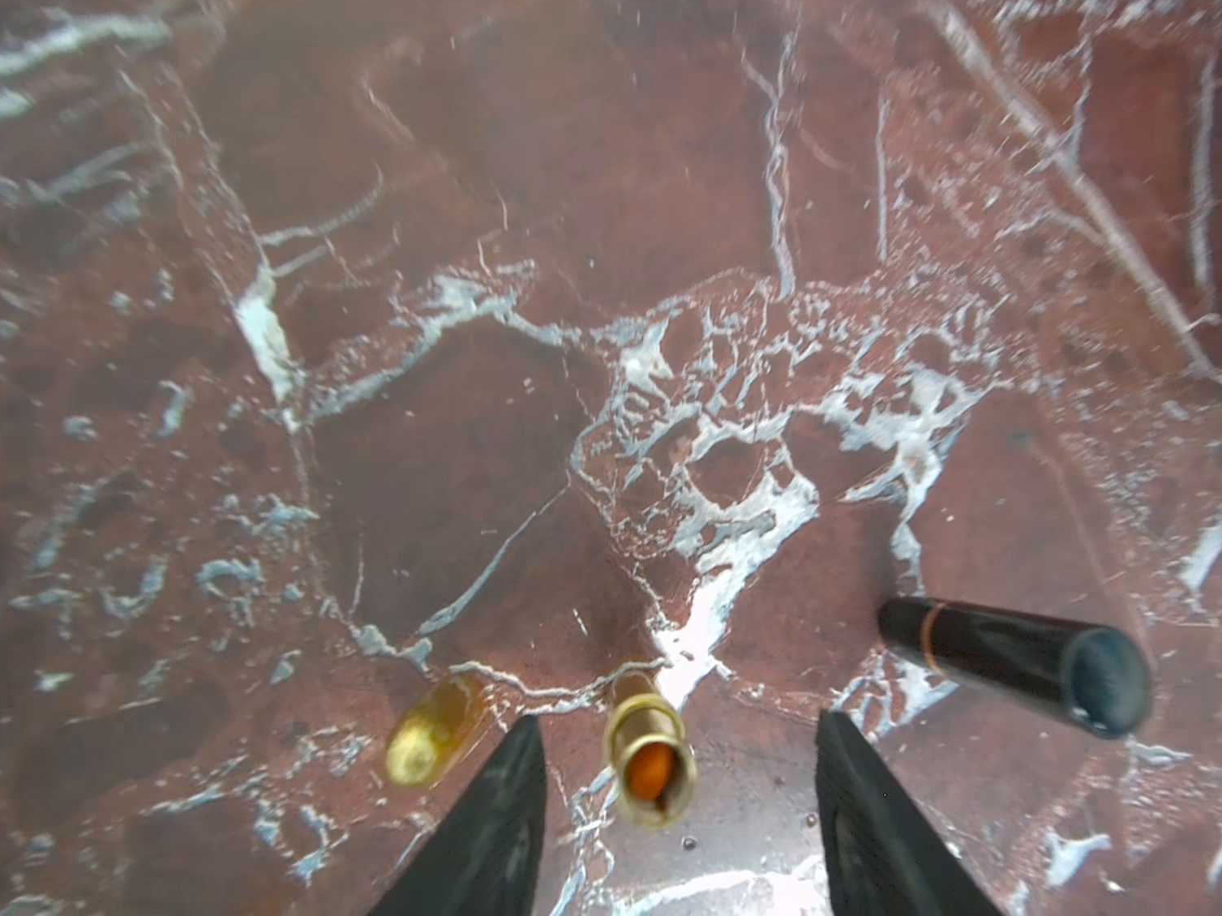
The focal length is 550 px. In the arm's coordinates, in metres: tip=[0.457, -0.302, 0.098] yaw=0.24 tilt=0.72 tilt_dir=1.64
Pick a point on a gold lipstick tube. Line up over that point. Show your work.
Gold lipstick tube: at (649, 765)
Spot straight below the gripper: (643, 662)
Gap right in the picture ≈ -0.003 m
Gap up in the picture ≈ -0.013 m
Picture right, in the arm's axes = (cos(yaw), sin(yaw)) = (cos(0.24), sin(0.24)) = (0.971, 0.238)
Picture up, in the arm's axes = (-sin(yaw), cos(yaw)) = (-0.238, 0.971)
Move = gap right × picture right + gap up × picture up = -0.003 × (0.971, 0.238) + (-0.013) × (-0.238, 0.971) = (0.000, -0.013) m
Target = tip + move = (0.457, -0.302) + (0.000, -0.013) = (0.457, -0.315) m
Distance to move = √(0.000² + (-0.013)²) = 0.013 m
Lined up to begin with (within 0.02 m)? 0.013 < 0.02, so yes
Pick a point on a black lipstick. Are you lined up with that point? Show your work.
Black lipstick: at (1015, 668)
Spot straight below the gripper: (643, 662)
Gap right in the picture ≈ 0.077 m
Gap up in the picture ≈ 0.006 m
Picture right, in the arm's axes = (cos(yaw), sin(yaw)) = (cos(0.24), sin(0.24)) = (0.971, 0.238)
Picture up, in the arm's axes = (-sin(yaw), cos(yaw)) = (-0.238, 0.971)
Move = gap right × picture right + gap up × picture up = 0.077 × (0.971, 0.238) + 0.006 × (-0.238, 0.971) = (0.073, 0.024) m
Target = tip + move = (0.457, -0.302) + (0.073, 0.024) = (0.530, -0.278) m
Distance to move = √(0.073² + 0.024²) = 0.077 m
Lined up (within 0.02 m)? 0.077 ≥ 0.02, so no
